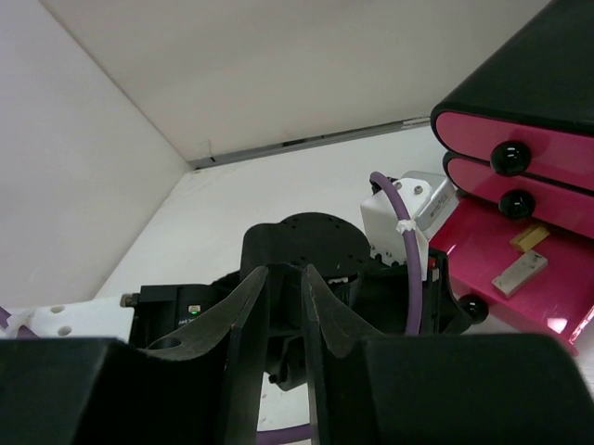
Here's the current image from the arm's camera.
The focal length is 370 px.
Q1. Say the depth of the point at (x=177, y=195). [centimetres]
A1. 94.5cm

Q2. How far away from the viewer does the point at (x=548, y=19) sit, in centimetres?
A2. 35.9cm

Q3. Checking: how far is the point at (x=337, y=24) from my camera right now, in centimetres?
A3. 61.1cm

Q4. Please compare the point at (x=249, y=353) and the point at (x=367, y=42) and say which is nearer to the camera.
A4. the point at (x=249, y=353)

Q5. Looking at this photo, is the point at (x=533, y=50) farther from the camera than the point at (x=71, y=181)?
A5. no

